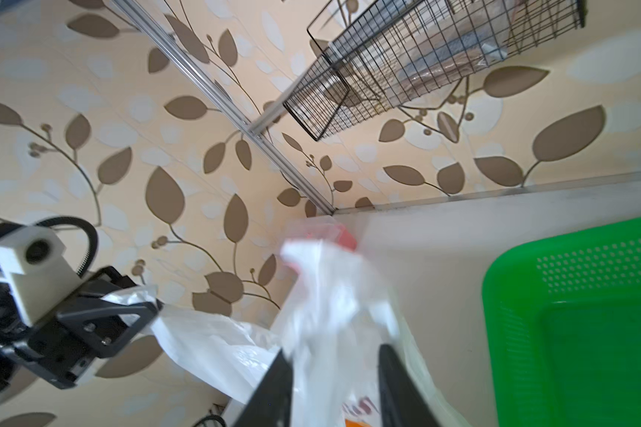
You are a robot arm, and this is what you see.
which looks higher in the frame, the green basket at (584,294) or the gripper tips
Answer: the green basket at (584,294)
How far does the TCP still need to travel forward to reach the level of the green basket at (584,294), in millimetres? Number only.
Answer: 202
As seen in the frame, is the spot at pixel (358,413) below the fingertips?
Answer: yes
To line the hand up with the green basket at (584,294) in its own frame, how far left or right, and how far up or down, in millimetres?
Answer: 339 right and 149 down
